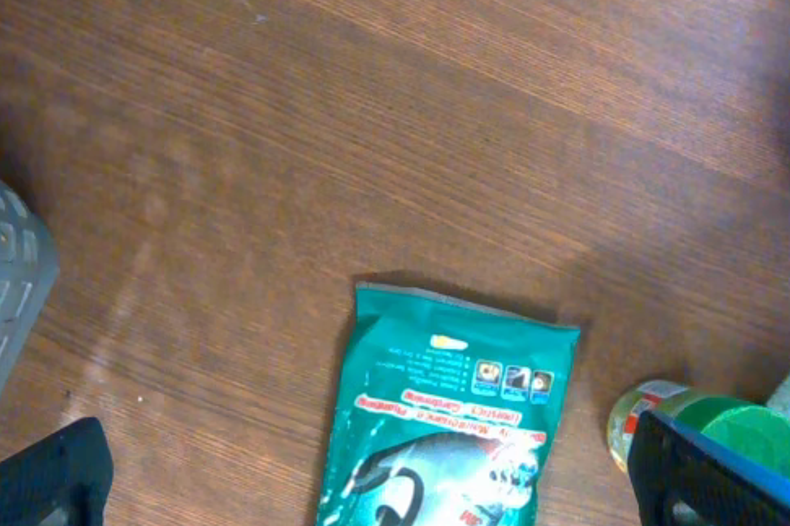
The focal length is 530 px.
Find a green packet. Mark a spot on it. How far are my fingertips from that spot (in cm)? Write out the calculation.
Where the fingertips would meet: pixel (368, 445), depth ≈ 9.5 cm
Green packet: pixel (457, 366), depth ≈ 31.2 cm
Ahead = object depth − fingertip depth = 31.2 − 9.5 = 21.7 cm
Right of the fingertips ≈ 5.0 cm
Down from the fingertips ≈ 3.0 cm
Distance = √(ahead² + right² + down²) = √(21.7² + 5.0² + 3.0²) = 22.5 cm
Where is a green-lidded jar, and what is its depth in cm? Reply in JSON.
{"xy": [738, 422], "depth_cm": 25.6}
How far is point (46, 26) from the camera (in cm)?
34.3
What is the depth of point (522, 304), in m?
0.342
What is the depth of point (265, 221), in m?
0.339
